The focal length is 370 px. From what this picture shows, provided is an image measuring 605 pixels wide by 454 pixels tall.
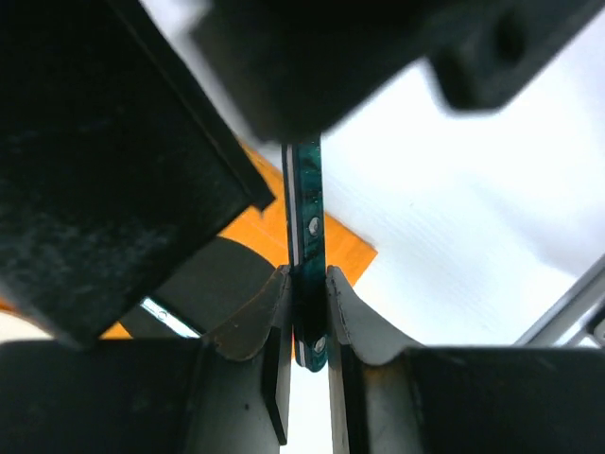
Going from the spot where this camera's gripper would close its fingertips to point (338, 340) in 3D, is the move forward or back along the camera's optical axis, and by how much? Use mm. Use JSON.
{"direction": "back", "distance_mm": 73}

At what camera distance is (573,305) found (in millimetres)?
354

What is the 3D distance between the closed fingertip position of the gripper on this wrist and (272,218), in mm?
176

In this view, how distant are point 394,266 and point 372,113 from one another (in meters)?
0.14

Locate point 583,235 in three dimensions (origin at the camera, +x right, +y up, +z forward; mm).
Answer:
(258, -7, 340)

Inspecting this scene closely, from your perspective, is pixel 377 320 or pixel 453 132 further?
pixel 453 132

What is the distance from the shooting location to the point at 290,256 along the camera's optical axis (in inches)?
4.90

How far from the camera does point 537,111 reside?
316 millimetres

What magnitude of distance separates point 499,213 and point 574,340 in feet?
0.51

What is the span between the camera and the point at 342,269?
0.33 m

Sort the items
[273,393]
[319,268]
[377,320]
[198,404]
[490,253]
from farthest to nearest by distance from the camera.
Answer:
[490,253] → [319,268] → [377,320] → [273,393] → [198,404]

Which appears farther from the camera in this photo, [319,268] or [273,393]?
[319,268]

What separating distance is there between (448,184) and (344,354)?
292 millimetres

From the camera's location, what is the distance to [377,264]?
13.19 inches

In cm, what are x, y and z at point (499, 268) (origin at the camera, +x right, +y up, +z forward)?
(17.9, -3.8, 34.2)

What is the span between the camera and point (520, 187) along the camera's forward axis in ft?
1.08

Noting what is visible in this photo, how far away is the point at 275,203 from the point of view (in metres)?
0.32

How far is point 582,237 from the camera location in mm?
341

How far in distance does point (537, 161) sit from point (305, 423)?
12.90 inches

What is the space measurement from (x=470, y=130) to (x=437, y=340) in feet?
0.64

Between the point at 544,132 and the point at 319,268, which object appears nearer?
the point at 319,268

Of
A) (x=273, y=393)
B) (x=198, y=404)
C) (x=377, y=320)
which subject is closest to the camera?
(x=198, y=404)

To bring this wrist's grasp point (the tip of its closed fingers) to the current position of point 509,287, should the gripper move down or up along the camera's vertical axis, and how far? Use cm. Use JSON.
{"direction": "down", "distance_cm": 3.7}

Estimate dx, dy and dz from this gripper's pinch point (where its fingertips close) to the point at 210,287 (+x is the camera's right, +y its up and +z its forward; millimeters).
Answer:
(-87, -34, 180)

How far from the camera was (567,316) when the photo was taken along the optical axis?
35.5cm

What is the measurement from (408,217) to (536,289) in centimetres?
14.7

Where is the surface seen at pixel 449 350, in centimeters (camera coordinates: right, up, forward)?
(1.3, -1.1, 3.4)
